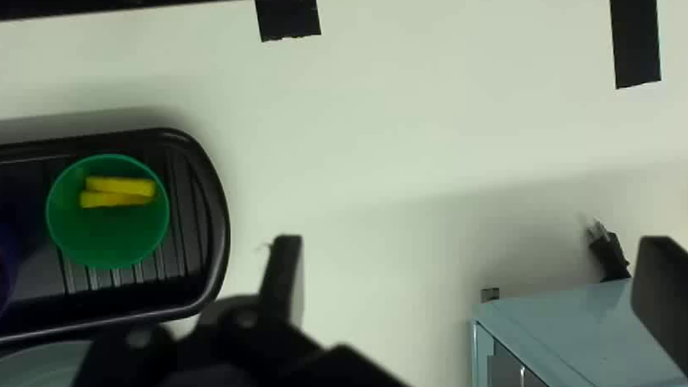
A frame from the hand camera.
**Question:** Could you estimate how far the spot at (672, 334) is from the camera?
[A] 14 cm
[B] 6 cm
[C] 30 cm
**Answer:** A

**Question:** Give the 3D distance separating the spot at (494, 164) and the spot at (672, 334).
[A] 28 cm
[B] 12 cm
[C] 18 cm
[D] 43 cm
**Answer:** D

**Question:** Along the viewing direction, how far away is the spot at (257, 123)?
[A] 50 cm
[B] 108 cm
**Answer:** A

